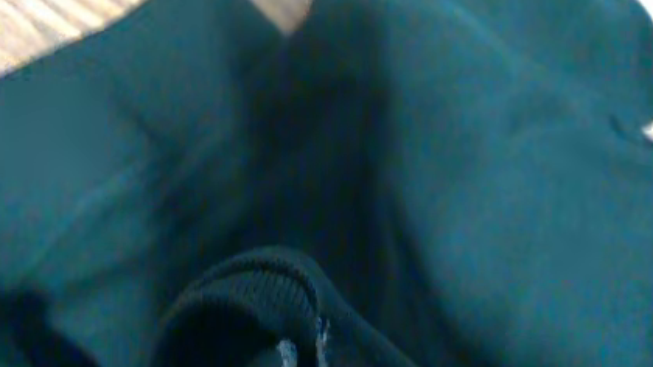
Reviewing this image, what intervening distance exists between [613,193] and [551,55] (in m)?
0.083

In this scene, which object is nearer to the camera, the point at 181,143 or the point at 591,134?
the point at 181,143

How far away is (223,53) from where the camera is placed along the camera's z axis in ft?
0.717

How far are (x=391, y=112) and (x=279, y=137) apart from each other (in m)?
0.056

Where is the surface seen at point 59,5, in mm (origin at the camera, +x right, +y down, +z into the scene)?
(-113, -75, 206)

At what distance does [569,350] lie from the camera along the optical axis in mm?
252

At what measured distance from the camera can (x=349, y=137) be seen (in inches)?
9.01

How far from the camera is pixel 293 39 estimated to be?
230 millimetres

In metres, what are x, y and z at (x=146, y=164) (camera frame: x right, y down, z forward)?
(-0.070, -0.008, 0.195)

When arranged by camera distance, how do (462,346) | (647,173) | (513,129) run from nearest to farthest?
(462,346) < (513,129) < (647,173)

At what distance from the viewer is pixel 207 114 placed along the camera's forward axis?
0.210m

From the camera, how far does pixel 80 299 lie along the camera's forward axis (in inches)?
7.11

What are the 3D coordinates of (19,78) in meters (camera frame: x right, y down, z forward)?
(-0.120, -0.041, 0.189)

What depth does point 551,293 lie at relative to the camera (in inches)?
10.04

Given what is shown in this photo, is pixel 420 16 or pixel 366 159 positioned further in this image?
pixel 420 16

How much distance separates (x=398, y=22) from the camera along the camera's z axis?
0.244 metres

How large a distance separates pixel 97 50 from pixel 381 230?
14.3 cm

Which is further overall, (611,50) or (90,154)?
(611,50)

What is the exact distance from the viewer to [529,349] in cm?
24.4

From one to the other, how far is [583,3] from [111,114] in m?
0.258

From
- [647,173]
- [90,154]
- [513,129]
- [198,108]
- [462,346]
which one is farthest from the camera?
[647,173]

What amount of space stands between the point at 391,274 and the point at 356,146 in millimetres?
59

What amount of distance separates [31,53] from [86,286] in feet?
0.321
